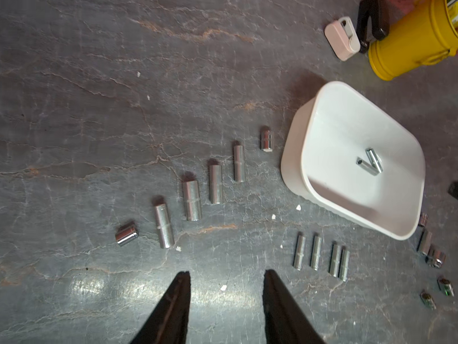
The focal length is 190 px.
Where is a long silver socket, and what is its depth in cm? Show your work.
Pixel: (191, 190)
Endpoints: (189, 181), (195, 220)
Size in the image = sqrt((195 - 189)**2 + (220 - 181)**2) = 39 px
True size ~ 4.6 cm
Depth = focal length * true size / size in the image = 190 * 4.6 / 39 = 22.4 cm
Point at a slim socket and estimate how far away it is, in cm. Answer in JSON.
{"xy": [238, 148], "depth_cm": 27.0}
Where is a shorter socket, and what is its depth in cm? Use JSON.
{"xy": [335, 252], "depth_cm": 31.9}
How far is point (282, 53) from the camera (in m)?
0.322
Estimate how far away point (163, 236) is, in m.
0.223
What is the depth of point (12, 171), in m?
0.194
